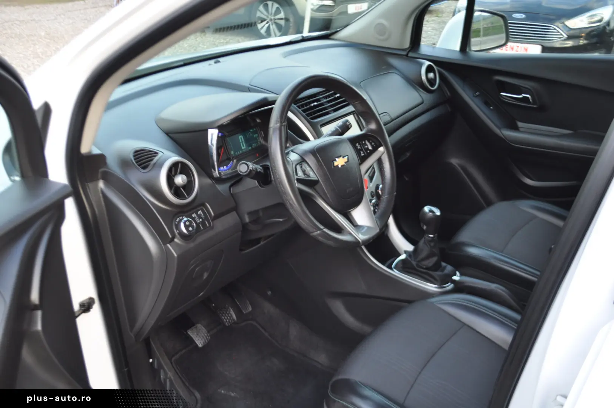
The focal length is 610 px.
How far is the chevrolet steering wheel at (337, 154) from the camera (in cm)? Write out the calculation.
Edges: (331, 74), (332, 246)
Physical size ≈ 36.8 cm
Size in the image = √((332 − 331)² + (246 − 74)²) = 172 px
Depth = focal length × physical size ÷ size in the image = 610 × 36.8 ÷ 172 = 130.5 cm
